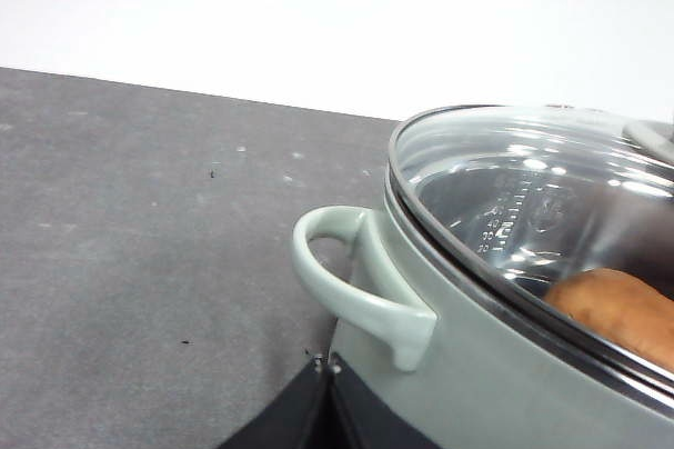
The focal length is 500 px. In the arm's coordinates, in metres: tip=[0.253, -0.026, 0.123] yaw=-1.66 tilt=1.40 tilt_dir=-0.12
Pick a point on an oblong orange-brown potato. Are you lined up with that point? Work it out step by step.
Oblong orange-brown potato: pixel (617, 311)
Going straight down, the gripper lands: below the picture
Offset right in the picture: about 0.150 m
Offset up in the picture: about 0.103 m
Picture right, in the arm's axes = (cos(yaw), sin(yaw)) = (cos(-1.66), sin(-1.66)) = (-0.089, -0.996)
Picture up, in the arm's axes = (-sin(yaw), cos(yaw)) = (0.996, -0.089)
Move = offset right * picture right + offset up * picture up = 0.150 * (-0.089, -0.996) + 0.103 * (0.996, -0.089) = (0.089, -0.159) m
New position = tip + move = (0.253, -0.026) + (0.089, -0.159) = (0.342, -0.185) m
Distance to move = sqrt(0.089^2 + (-0.159)^2) = 0.182 m
Lined up (within 0.02 m)? 0.182 >= 0.02, so no
